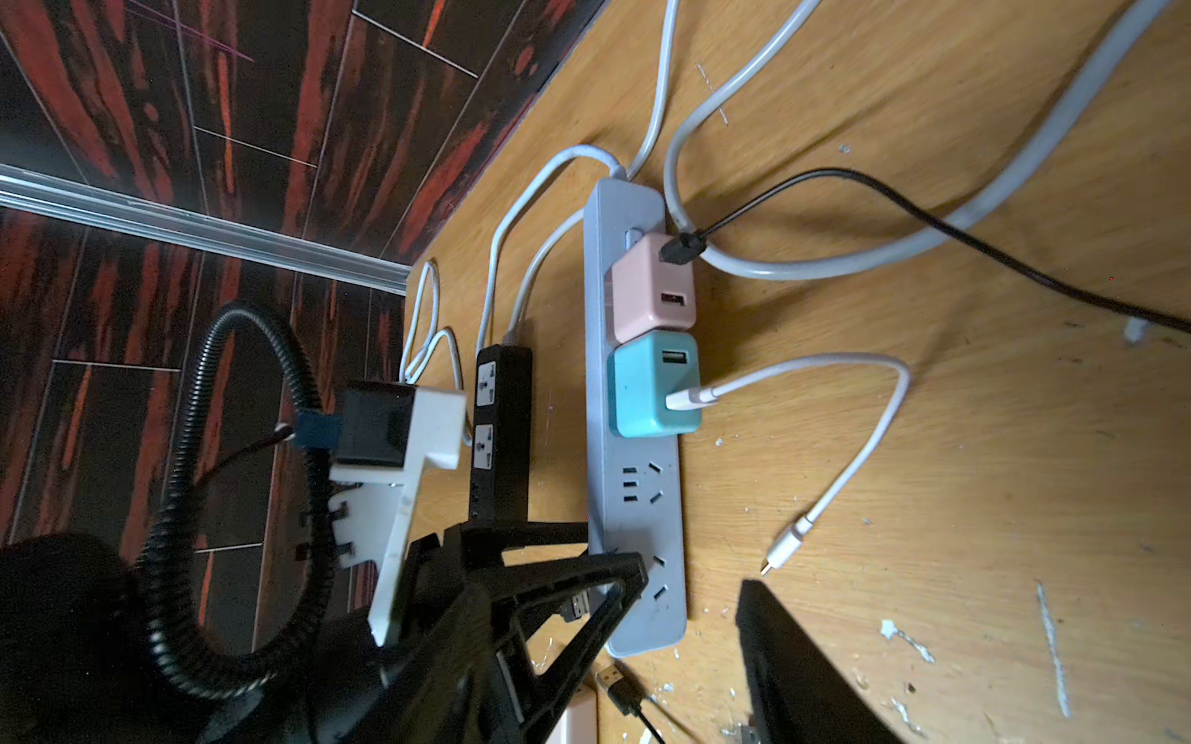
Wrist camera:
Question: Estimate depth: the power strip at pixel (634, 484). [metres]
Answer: 0.209 metres

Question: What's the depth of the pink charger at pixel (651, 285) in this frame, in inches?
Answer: 7.2 inches

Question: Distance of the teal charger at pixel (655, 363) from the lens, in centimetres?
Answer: 17.8 centimetres

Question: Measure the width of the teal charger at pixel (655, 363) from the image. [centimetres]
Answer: 3.8 centimetres

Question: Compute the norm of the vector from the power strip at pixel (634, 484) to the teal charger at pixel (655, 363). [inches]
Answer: 2.5 inches

